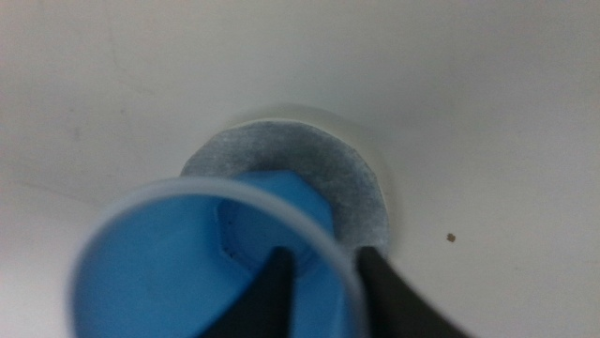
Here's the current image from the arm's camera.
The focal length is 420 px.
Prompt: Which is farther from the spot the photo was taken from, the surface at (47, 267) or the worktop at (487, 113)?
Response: the surface at (47, 267)

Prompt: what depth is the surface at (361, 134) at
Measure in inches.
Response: ~6.2 inches

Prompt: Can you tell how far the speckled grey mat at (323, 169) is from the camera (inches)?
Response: ~6.3 inches

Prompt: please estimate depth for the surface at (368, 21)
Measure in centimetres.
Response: ~15.2 centimetres

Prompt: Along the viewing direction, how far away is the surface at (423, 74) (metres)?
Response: ~0.153 metres

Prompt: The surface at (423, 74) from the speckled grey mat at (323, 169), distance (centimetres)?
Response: ~4.9 centimetres

